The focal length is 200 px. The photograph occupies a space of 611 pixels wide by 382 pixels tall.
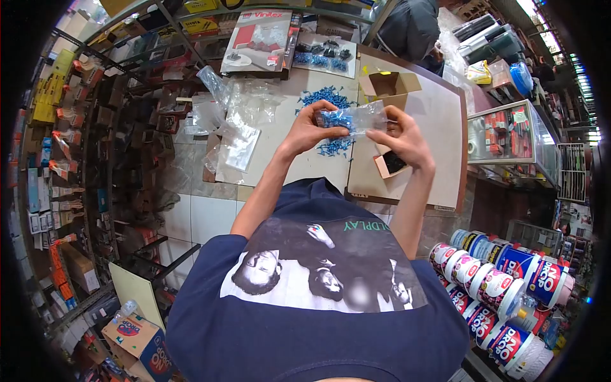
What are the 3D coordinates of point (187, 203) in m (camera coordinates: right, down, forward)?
(-0.979, 0.105, 1.386)

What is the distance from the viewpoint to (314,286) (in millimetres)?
204

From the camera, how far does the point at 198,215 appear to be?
4.608ft

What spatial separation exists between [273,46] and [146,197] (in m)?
1.55

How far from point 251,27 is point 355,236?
29.78 inches

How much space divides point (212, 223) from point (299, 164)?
1083 mm

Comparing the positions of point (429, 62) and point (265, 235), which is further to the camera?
point (429, 62)

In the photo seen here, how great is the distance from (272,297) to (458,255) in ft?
6.00

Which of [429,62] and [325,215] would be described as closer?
[325,215]

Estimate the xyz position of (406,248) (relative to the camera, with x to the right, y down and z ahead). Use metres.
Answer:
(0.196, 0.115, 0.339)

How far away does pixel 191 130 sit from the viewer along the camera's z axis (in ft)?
4.07

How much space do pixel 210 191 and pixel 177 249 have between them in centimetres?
66.8

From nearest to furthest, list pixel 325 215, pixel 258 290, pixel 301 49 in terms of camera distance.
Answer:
pixel 258 290
pixel 325 215
pixel 301 49

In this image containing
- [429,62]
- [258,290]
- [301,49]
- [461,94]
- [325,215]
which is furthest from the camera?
[429,62]

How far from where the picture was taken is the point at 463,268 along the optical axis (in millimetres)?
1146

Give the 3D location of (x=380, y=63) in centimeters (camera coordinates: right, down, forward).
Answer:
(29.2, -50.8, 62.1)

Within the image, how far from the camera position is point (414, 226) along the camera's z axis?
33.3cm

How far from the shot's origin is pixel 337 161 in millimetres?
687

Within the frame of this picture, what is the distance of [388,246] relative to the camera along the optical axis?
0.938 ft

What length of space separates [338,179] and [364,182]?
3.90 inches

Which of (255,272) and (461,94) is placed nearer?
(255,272)

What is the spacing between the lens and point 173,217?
141.4 cm

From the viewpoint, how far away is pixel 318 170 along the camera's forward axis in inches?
26.76
